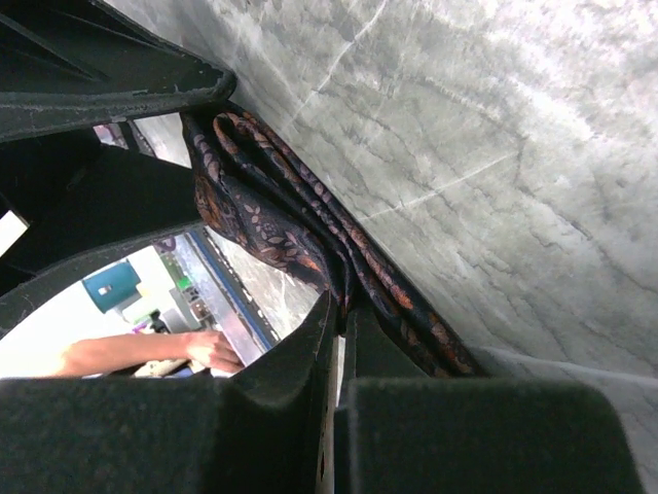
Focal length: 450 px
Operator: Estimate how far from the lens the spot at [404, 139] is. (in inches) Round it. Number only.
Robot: 4
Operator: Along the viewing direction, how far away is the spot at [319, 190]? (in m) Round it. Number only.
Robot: 0.13
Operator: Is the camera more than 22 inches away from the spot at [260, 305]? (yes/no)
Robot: no
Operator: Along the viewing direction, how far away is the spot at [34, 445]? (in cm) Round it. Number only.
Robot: 3
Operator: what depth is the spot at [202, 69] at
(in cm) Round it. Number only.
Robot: 14
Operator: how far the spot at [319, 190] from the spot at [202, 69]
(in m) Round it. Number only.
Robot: 0.06
